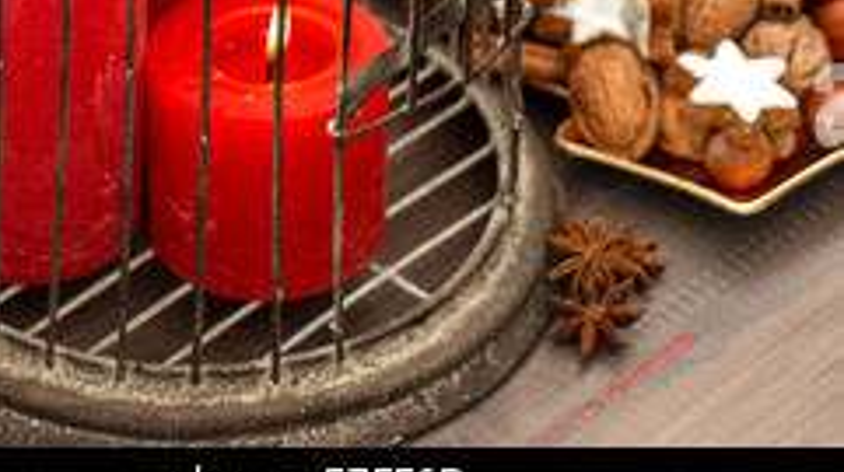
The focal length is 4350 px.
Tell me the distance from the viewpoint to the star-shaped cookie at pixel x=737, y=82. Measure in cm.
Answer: Depth: 144.6 cm.
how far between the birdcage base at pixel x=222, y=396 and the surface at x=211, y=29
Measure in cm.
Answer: Roughly 11.8 cm in a straight line.
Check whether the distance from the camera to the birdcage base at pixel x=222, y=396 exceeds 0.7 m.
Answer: yes
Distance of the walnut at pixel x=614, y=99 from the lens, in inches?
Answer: 57.1 in.
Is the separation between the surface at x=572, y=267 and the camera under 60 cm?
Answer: no
